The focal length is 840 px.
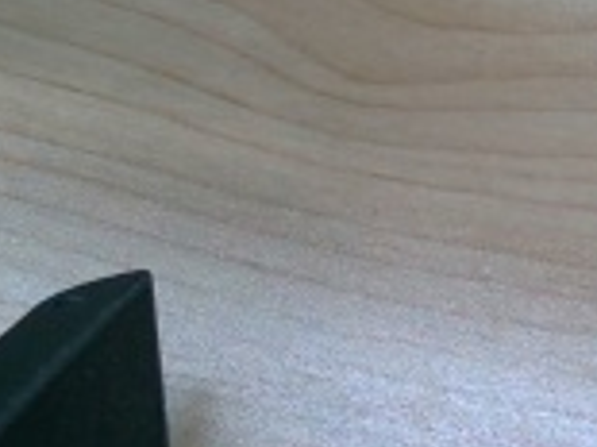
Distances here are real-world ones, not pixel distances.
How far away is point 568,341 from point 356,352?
3.5 cm

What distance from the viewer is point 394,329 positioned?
0.137 meters

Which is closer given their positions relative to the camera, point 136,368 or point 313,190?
point 136,368

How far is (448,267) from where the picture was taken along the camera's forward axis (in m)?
0.141

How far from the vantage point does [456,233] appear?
0.144 m

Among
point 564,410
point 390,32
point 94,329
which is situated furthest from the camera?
point 390,32

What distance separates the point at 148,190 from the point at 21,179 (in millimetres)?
24

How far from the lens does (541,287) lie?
0.137 m

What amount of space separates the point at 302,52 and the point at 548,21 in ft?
0.166

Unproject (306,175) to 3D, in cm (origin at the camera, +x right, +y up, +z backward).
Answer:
(0.2, 0.9, -15.7)

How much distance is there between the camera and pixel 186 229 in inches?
6.11

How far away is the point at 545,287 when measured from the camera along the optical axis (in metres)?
0.137

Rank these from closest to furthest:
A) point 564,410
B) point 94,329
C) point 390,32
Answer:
1. point 94,329
2. point 564,410
3. point 390,32

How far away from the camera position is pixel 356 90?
166 millimetres

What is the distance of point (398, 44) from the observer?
17.0cm

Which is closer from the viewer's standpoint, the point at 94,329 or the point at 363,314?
the point at 94,329

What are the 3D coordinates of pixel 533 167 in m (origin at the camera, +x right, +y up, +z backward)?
(0.043, 0.010, -0.149)

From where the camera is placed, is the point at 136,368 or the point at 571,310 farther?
the point at 571,310

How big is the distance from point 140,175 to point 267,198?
0.024 meters

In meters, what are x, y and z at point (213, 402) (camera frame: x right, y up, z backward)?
(-0.013, -0.029, -0.136)

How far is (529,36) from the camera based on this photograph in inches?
6.56

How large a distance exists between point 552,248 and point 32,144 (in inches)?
3.93
